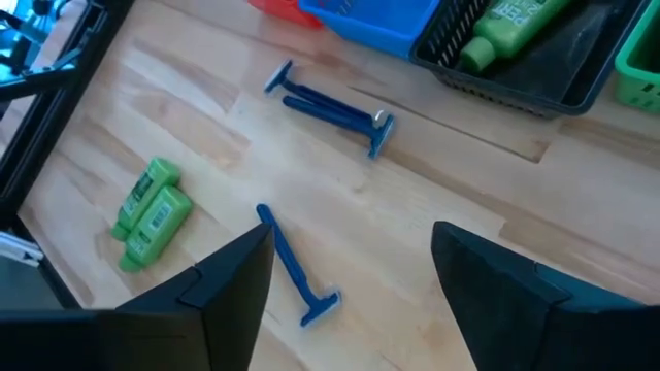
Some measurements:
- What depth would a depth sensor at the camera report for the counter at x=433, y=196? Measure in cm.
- Around 26.0 cm.
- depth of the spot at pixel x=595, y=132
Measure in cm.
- Around 22.5 cm.
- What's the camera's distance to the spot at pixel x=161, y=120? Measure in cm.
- Around 40.9 cm.
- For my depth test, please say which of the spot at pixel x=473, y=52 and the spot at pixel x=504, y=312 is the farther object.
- The spot at pixel x=473, y=52.
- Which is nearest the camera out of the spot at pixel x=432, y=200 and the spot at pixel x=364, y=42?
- The spot at pixel x=432, y=200.
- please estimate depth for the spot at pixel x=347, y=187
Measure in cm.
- Around 29.1 cm.
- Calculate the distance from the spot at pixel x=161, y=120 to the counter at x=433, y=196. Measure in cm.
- Around 33.4 cm.
